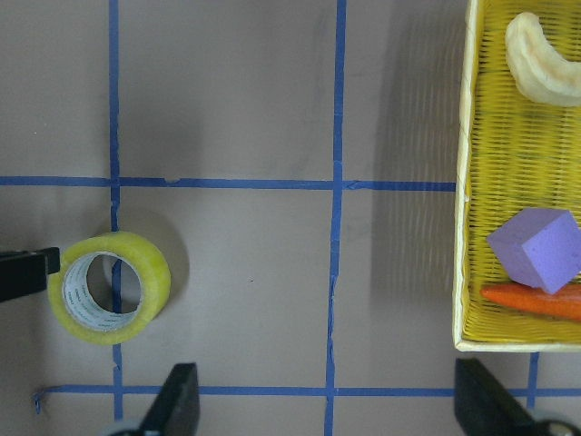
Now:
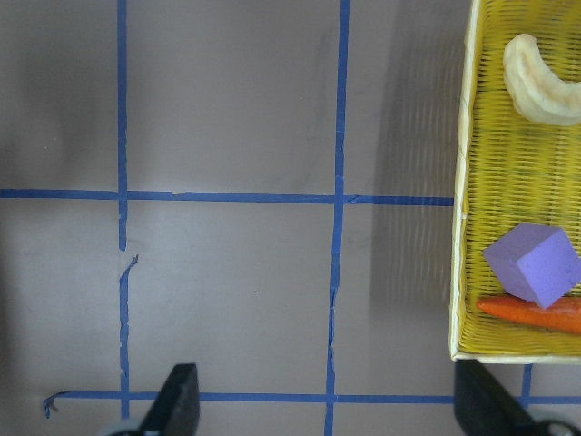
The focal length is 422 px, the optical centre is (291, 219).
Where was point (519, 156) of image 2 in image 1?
[523, 139]
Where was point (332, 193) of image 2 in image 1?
[331, 178]
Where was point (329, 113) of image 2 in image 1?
[327, 95]
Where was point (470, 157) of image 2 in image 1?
[472, 140]
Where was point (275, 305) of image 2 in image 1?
[272, 295]
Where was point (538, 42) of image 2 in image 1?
[541, 22]
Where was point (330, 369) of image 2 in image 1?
[330, 361]
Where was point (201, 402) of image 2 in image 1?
[200, 400]
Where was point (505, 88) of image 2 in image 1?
[507, 69]
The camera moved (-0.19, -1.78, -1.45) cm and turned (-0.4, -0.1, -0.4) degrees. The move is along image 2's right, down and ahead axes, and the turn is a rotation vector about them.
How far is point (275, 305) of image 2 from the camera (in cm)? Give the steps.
In image 1: (272, 295)
Lens distortion: small
Corrected for the turn = (272, 295) rotated by (0.4, 0.1, 0.4) degrees = (272, 292)
Shift in y = 292 - 305 = -13 px
Pixels from centre = 292 - 219 = 73 px
Depth = (focal length * move down - pixels from centre * move ahead) / shift = (422 * (-1.78) - 73 * (-1.45)) / (-13) = (-751.16 - (-105.85)) / (-13) = -645.31 / (-13) = 49.6 cm
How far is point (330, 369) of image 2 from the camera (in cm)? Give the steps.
In image 1: (330, 361)
Lens distortion: small
Corrected for the turn = (330, 361) rotated by (0.4, 0.1, 0.4) degrees = (330, 358)
Shift in y = 358 - 369 = -11 px
Pixels from centre = 358 - 219 = 139 px
Depth = (focal length * move down - pixels from centre * move ahead) / shift = (422 * (-1.78) - 139 * (-1.45)) / (-11) = (-751.16 - (-201.55)) / (-11) = -549.61 / (-11) = 50.0 cm
